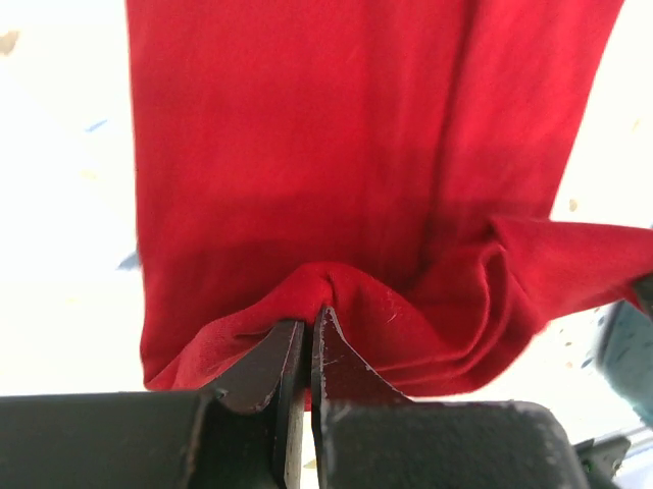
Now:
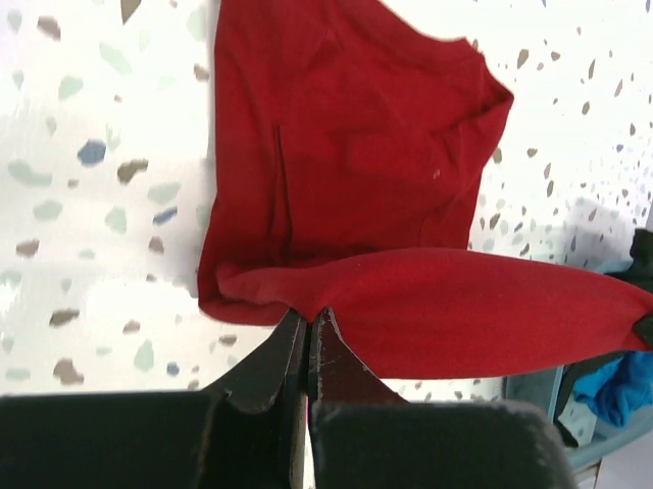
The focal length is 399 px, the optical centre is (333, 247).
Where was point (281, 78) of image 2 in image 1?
out of view
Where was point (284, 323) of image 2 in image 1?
on the gripper
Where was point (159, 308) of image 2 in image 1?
[113, 274]
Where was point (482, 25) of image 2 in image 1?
out of view
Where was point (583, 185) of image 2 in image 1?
out of view
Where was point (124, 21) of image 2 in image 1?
out of view
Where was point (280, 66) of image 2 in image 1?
out of view
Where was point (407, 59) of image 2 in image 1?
out of view
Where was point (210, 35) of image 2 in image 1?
out of view
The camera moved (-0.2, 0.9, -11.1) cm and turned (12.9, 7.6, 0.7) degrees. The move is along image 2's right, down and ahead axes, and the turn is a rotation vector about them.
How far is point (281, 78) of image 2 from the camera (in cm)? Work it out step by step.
Same point in image 1: out of view, so can't triangulate
Estimated depth ≈ 27.1 cm
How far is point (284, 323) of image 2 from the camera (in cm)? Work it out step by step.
Same point in image 1: it moves with the camera, so can't triangulate
Estimated depth ≈ 12.0 cm
